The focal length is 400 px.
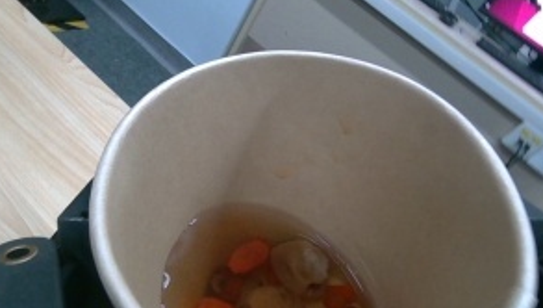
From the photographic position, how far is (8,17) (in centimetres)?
46.6

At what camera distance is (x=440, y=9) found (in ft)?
4.572

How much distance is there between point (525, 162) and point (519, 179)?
61 mm

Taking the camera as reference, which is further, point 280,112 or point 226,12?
point 226,12

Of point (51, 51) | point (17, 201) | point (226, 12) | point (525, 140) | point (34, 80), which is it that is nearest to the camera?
point (17, 201)

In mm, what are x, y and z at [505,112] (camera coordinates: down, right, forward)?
(-123, 681, 1209)

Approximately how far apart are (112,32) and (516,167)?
5.057ft

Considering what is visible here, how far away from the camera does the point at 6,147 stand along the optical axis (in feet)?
1.136

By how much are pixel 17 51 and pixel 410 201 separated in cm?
48.4

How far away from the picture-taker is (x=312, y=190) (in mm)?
121

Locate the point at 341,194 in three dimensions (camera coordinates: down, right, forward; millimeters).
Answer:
(11, 20, 116)

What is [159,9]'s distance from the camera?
1.634m

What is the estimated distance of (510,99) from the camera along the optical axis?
1160 millimetres

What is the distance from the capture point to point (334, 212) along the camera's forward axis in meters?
0.121

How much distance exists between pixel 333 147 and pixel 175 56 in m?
1.645

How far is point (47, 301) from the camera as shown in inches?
2.13

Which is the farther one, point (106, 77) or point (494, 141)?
point (106, 77)
